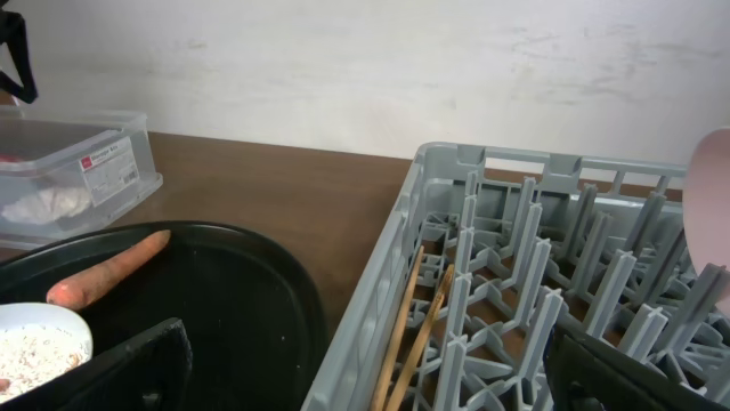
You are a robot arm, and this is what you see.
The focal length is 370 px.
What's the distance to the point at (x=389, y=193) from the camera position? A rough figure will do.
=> 21 inches
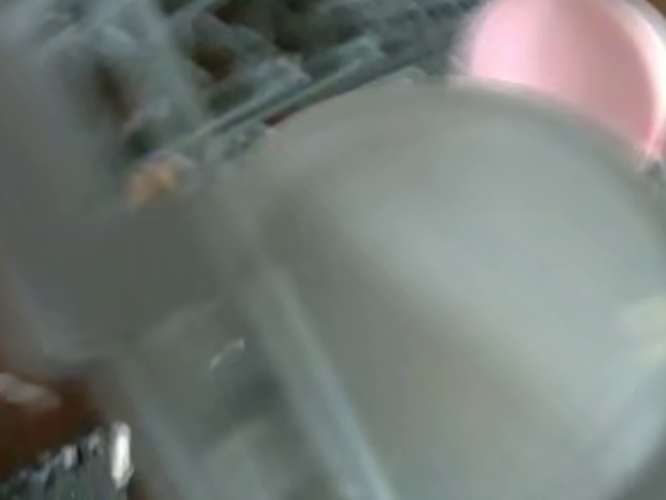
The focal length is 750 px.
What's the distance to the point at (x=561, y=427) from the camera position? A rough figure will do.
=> 9 inches
